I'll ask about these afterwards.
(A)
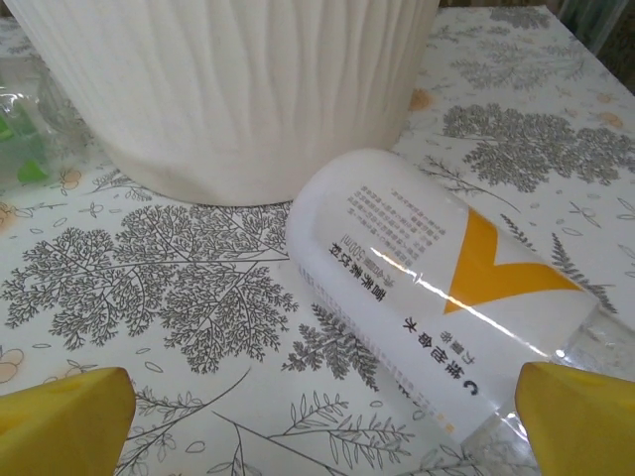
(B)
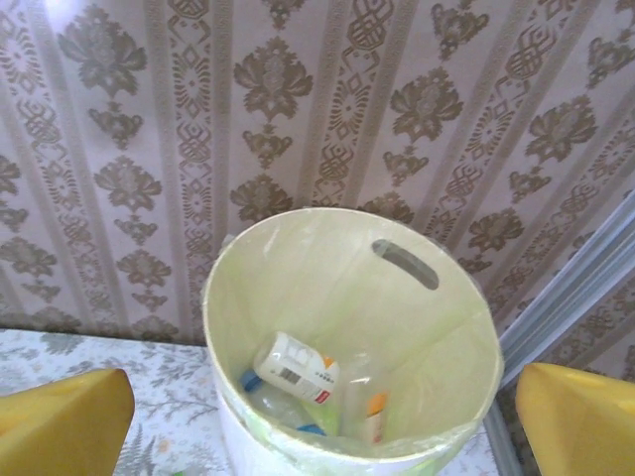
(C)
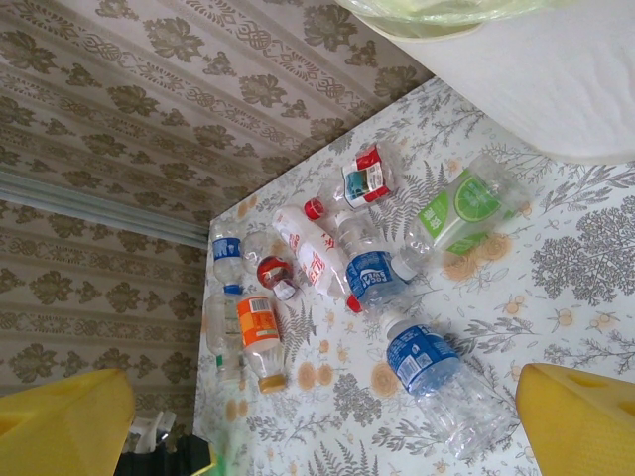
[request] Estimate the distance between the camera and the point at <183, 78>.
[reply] 54.2 cm
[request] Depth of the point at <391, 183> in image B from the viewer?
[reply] 41.8 cm
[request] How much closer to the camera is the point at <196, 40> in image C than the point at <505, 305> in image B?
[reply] 8.9 cm
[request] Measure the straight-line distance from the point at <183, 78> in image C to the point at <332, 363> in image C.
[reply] 45.5 cm
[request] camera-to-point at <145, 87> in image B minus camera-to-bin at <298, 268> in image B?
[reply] -11.5 cm
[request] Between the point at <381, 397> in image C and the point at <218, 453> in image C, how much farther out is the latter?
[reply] 22.4 cm
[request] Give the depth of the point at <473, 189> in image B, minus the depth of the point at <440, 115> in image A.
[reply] 14.8 cm
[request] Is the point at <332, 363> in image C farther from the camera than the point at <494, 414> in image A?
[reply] yes
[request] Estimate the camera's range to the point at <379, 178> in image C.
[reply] 53.0 cm
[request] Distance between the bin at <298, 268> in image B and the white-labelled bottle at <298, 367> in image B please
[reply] 13.6 cm
